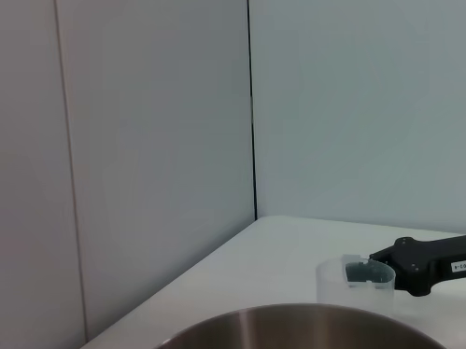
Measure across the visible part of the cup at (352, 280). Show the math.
Physical size ≈ 7.4 cm
Edge pixels: (316, 274), (394, 289)
Size in the image = sqrt((394 - 316)^2 + (289 - 274)^2) = 79 px
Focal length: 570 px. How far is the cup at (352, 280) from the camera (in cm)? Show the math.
Depth = focal length * physical size / size in the image = 570 * 7.4 / 79 = 53.4 cm
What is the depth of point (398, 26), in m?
0.824
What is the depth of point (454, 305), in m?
0.631
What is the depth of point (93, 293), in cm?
59.6
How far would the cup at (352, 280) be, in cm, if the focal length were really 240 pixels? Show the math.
Depth = focal length * physical size / size in the image = 240 * 7.4 / 79 = 22.5 cm
